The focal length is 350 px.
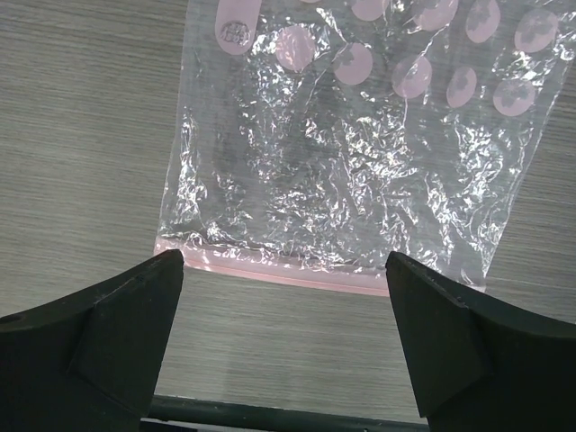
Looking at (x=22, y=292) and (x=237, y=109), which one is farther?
(x=22, y=292)

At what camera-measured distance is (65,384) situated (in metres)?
0.073

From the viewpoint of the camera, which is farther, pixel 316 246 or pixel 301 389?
pixel 301 389

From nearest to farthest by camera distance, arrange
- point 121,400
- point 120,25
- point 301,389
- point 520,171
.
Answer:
point 121,400 < point 120,25 < point 520,171 < point 301,389

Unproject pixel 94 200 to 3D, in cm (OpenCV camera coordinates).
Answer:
(-14.4, -1.1, 26.0)

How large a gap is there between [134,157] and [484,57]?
0.259 metres

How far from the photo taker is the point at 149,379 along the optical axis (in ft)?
0.383

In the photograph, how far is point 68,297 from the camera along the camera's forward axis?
89 millimetres

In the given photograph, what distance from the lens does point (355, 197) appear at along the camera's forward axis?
0.267 metres

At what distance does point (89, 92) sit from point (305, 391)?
29.3 centimetres

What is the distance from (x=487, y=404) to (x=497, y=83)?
0.245 metres

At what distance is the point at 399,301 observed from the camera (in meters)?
0.132

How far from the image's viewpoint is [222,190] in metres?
0.262

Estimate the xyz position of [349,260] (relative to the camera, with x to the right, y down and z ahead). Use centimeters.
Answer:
(4.8, 3.6, 27.9)

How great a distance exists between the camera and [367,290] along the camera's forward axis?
286 millimetres

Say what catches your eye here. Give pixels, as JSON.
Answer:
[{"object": "clear dotted zip-top bag", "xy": [351, 152]}]

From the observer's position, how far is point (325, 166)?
0.260m

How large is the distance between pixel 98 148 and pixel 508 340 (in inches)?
10.48
